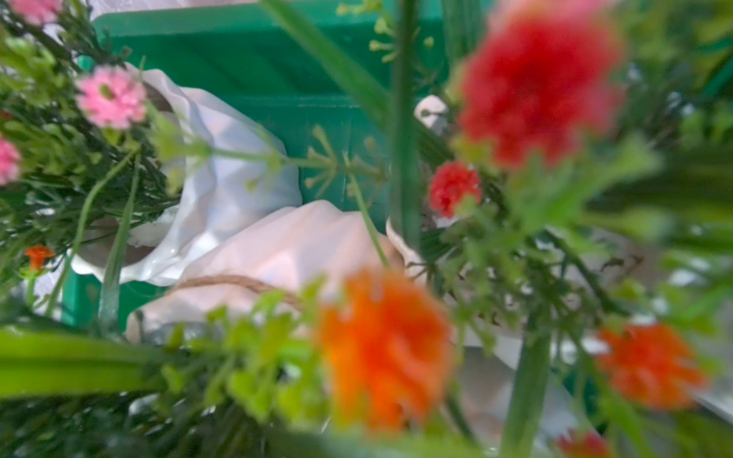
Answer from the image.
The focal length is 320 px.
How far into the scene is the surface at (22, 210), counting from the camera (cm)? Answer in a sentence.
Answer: It's about 11.0 cm away.
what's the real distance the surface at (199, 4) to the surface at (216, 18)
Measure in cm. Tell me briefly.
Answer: 10.8 cm or so.
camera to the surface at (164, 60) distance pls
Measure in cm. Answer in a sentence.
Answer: The camera is 17.8 cm from the surface at (164, 60).
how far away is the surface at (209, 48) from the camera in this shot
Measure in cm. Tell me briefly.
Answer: Around 16.2 cm.
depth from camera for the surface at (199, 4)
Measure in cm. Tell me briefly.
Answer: 22.5 cm, roughly.
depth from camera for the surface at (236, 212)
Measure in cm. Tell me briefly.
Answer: Roughly 14.2 cm from the viewpoint.
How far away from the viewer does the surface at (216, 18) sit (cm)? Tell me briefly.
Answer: Roughly 14.6 cm from the viewpoint.
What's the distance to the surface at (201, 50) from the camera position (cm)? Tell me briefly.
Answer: Somewhere near 16.4 cm.
